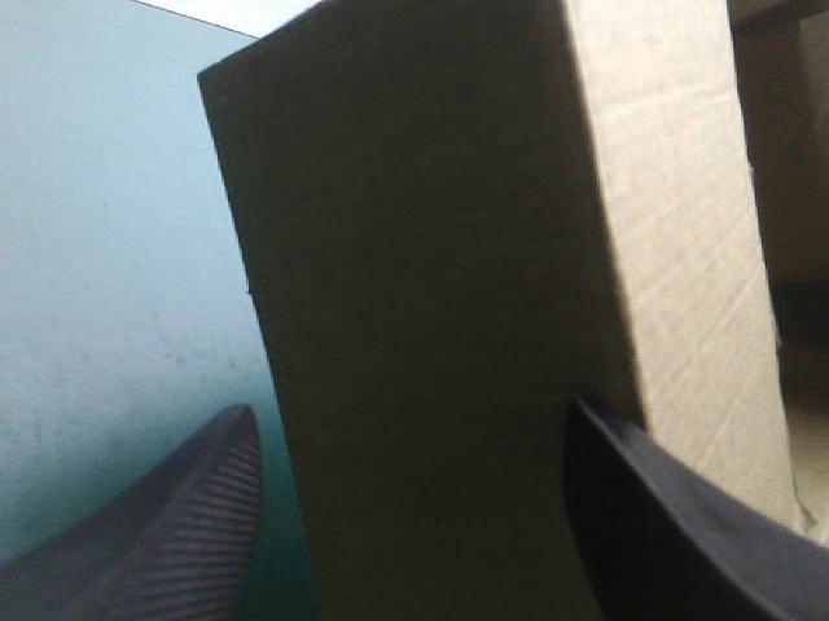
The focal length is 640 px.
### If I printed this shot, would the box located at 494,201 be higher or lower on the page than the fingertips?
higher

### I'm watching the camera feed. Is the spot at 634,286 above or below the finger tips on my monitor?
above

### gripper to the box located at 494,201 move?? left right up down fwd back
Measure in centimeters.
1.4 to the right; 4.3 up; 1.5 forward

